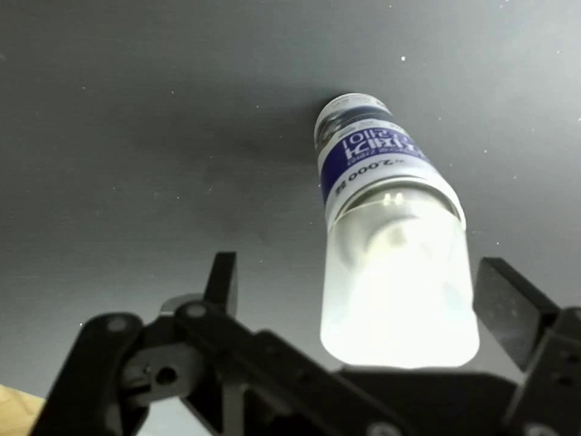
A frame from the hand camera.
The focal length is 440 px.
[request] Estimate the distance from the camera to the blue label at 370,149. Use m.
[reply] 0.222
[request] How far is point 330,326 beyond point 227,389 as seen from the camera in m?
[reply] 0.089
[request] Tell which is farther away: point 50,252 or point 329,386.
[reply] point 50,252
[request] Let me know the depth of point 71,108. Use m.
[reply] 0.344
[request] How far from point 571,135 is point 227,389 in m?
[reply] 0.364
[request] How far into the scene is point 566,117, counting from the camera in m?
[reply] 0.349
